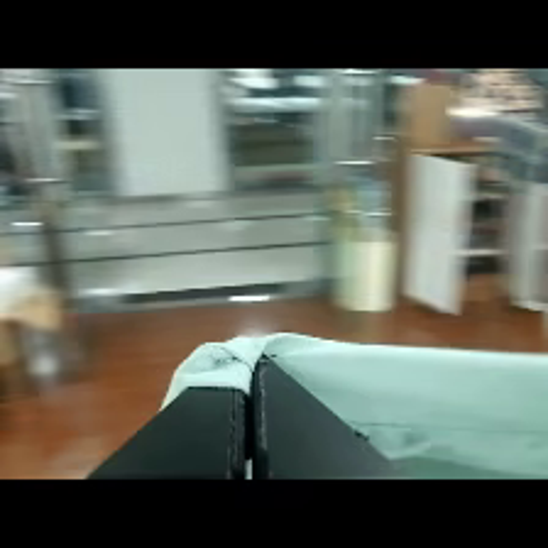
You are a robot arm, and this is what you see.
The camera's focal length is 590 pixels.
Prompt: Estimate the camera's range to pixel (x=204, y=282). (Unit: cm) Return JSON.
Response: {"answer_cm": 253}

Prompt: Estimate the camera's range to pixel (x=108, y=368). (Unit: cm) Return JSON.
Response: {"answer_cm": 203}

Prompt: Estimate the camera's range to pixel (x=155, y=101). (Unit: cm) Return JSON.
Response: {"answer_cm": 218}

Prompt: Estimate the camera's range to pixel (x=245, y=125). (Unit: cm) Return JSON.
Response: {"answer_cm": 225}

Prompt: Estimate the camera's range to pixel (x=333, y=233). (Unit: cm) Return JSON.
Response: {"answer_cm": 236}

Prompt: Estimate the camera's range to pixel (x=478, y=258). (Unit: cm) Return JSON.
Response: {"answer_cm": 234}

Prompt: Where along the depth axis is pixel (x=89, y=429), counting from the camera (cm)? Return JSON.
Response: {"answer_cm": 173}

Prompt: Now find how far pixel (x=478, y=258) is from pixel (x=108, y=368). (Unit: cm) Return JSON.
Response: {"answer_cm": 148}

